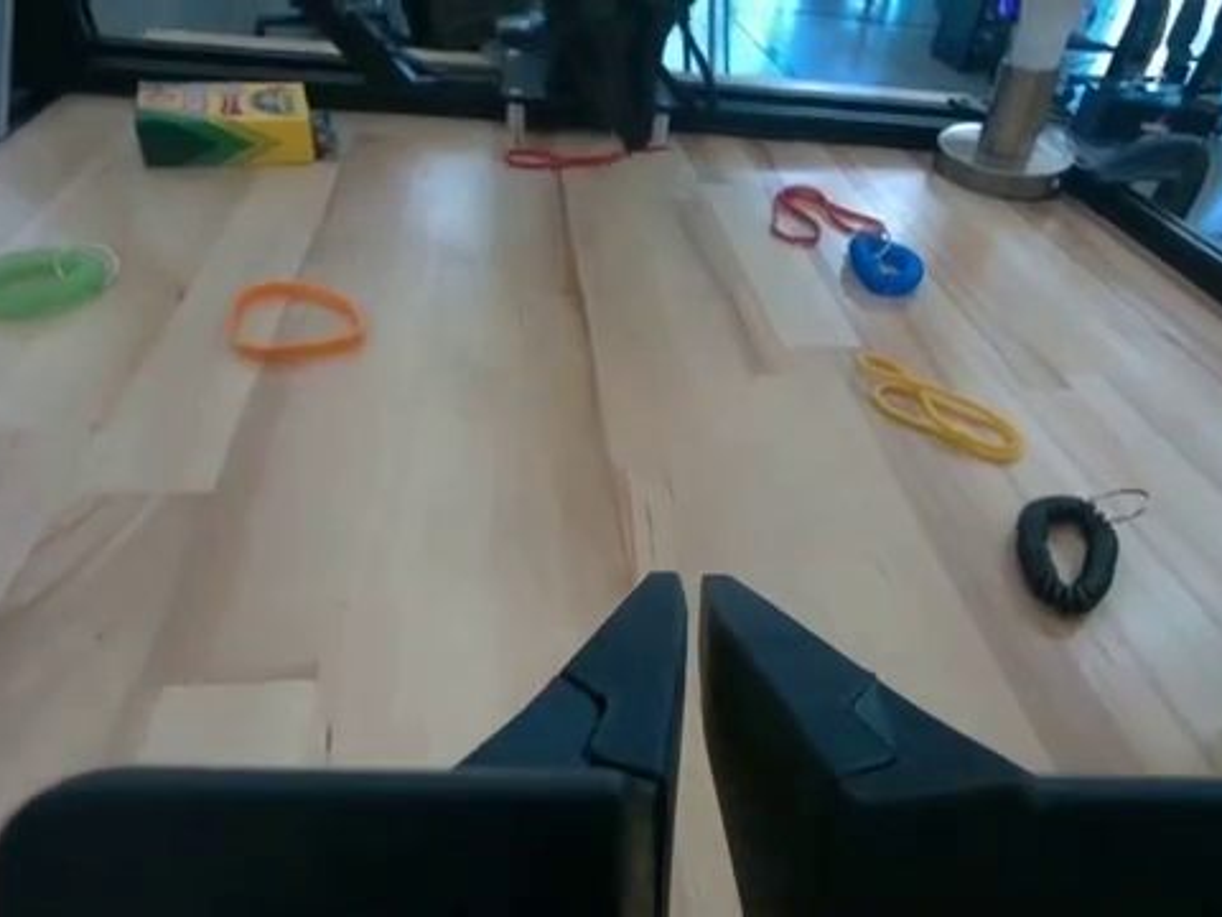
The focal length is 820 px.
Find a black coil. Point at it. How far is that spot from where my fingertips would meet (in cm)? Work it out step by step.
Where the fingertips would meet: at (704, 603), depth: about 10.9 cm
Black coil: at (1075, 597), depth: about 27.0 cm
Ahead = object depth - fingertip depth = 27.0 - 10.9 = 16.1 cm
Right of the fingertips: about 13.9 cm
Down from the fingertips: about 2.6 cm
Straight-line distance = sqrt(ahead^2 + right^2 + down^2) = sqrt(16.1^2 + 13.9^2 + 2.6^2) = 21.4 cm
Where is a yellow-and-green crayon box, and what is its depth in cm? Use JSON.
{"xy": [204, 123], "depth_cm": 47.8}
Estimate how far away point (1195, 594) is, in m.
0.289
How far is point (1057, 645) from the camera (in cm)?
26.4
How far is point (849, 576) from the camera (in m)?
0.278
